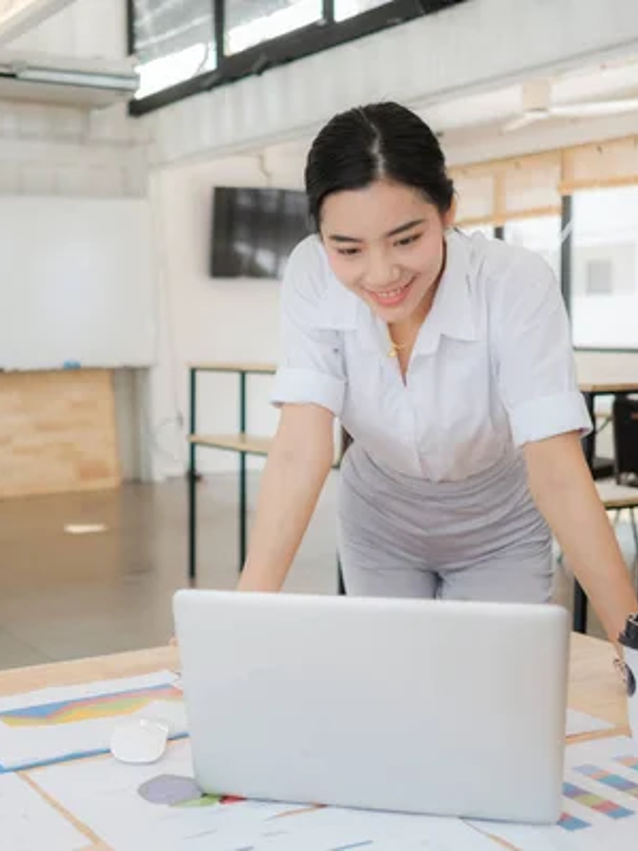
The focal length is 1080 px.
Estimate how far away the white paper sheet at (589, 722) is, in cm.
123.3
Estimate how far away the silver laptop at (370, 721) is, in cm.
97.3
